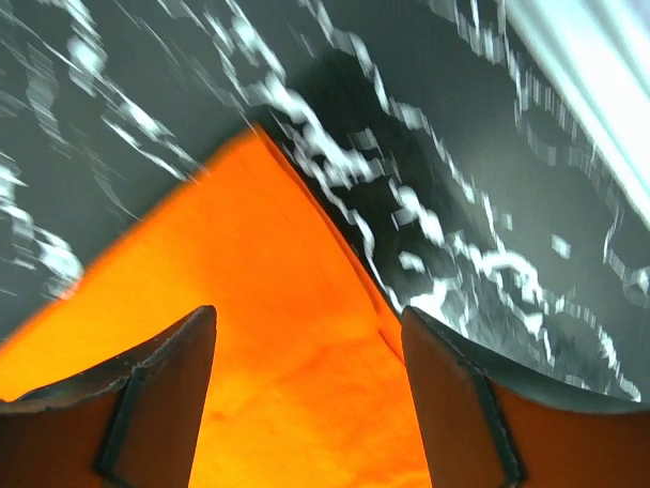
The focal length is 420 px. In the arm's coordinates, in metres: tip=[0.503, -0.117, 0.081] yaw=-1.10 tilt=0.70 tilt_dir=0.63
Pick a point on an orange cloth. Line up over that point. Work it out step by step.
Orange cloth: at (309, 427)
Spot straight below the gripper: (323, 282)
Gap right in the image ≈ -0.010 m
Gap up in the image ≈ -0.087 m
Image right, in the arm's axes = (cos(yaw), sin(yaw)) = (cos(-1.10), sin(-1.10)) = (0.454, -0.891)
Image up, in the arm's axes = (-sin(yaw), cos(yaw)) = (0.891, 0.454)
Move = gap right · image right + gap up · image up = -0.010 · (0.454, -0.891) + (-0.087) · (0.891, 0.454) = (-0.082, -0.031) m
Target = tip + move = (0.503, -0.117) + (-0.082, -0.031) = (0.421, -0.148) m
Length of the move = √((-0.082)² + (-0.031)²) = 0.088 m
Lined up already (within 0.02 m)? 0.088 ≥ 0.02, so no
